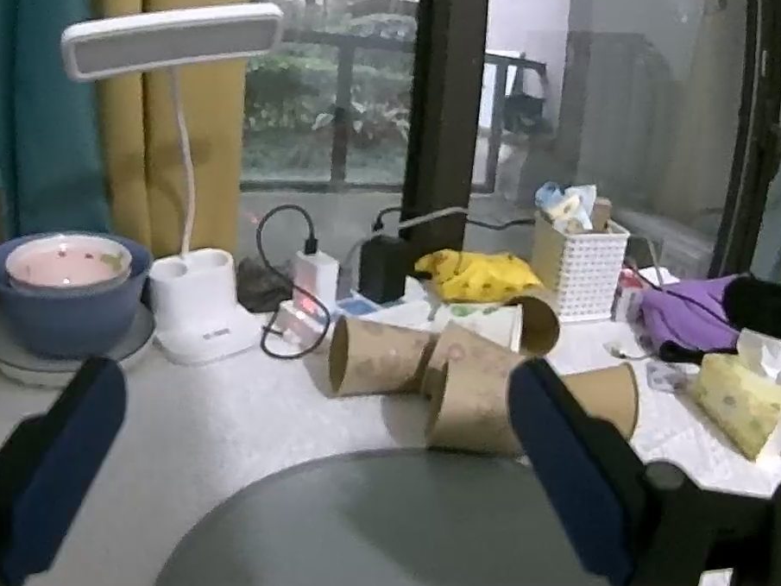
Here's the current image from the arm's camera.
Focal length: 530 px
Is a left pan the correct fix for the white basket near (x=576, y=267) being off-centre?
No
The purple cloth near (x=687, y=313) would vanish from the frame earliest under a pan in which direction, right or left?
Left
